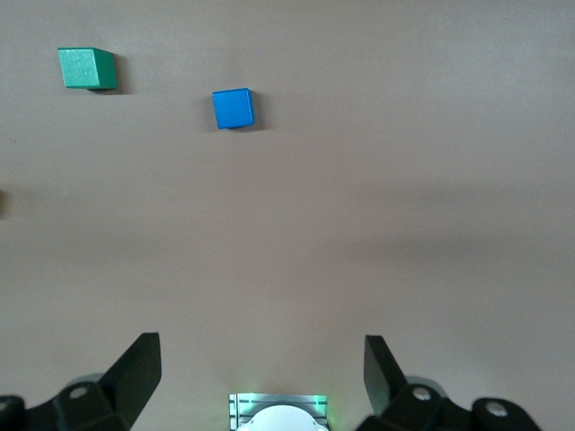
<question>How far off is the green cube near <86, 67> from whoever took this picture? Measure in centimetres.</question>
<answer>From the lens, the green cube near <86, 67> is about 46.1cm away.</answer>
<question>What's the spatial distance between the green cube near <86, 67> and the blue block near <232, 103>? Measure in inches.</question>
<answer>Measured in 3D, the distance from the green cube near <86, 67> to the blue block near <232, 103> is 7.8in.</answer>
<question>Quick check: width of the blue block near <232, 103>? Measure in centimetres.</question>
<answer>In reality, the blue block near <232, 103> is 5.2cm wide.</answer>
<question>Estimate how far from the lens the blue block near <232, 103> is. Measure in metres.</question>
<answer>The camera sees the blue block near <232, 103> at a depth of 0.474m.</answer>
